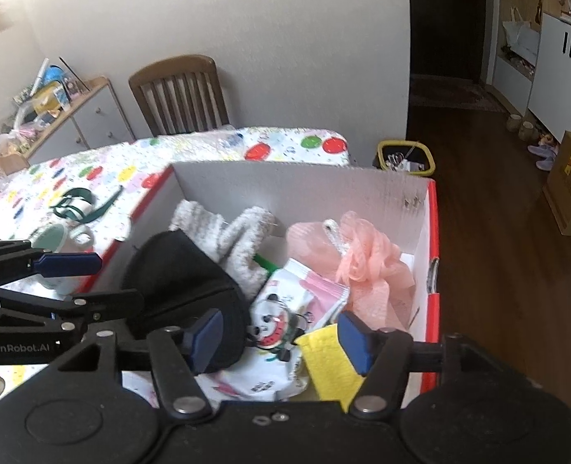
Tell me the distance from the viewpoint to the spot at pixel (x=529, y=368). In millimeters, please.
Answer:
767 mm.
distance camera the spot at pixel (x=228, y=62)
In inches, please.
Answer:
42.4 in.
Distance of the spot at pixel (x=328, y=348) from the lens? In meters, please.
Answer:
0.223 m.
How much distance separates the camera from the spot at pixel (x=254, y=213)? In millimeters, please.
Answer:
323 mm.
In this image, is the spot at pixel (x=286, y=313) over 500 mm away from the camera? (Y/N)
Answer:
N.
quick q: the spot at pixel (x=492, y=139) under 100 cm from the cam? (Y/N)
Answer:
N.
